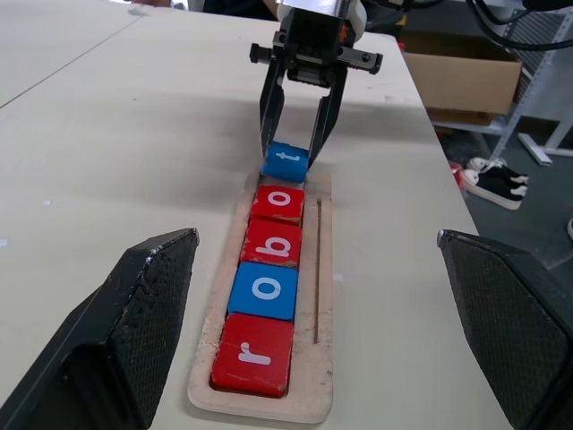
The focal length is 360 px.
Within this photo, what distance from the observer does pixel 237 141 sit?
0.957 feet

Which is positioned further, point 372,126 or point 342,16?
point 372,126

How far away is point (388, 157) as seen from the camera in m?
0.296

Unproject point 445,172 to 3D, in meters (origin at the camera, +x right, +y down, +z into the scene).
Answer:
(0.131, -0.038, 0.290)

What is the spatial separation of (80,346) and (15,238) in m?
0.184

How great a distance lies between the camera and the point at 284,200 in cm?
22.4

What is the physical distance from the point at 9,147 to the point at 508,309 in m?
0.320

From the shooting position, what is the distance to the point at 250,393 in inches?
5.61

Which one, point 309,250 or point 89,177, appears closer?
point 309,250

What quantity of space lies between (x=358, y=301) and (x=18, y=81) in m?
0.377

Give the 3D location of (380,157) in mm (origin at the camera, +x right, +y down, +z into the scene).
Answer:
(79, -51, 295)

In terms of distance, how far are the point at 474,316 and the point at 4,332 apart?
18.9cm

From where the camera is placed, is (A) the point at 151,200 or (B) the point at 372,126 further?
(B) the point at 372,126

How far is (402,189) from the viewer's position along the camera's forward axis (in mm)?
264

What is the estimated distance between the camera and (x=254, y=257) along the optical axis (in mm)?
188

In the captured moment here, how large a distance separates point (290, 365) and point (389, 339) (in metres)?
0.053

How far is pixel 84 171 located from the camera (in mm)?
244

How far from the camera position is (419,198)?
259 millimetres

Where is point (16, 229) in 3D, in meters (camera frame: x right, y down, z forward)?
(-0.155, 0.007, 0.200)

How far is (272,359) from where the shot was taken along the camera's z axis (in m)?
0.149

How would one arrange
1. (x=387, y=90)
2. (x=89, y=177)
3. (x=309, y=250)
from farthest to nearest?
(x=387, y=90) > (x=89, y=177) > (x=309, y=250)

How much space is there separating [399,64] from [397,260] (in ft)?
1.214

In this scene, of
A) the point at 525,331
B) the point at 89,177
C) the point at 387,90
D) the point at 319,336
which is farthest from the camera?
the point at 387,90
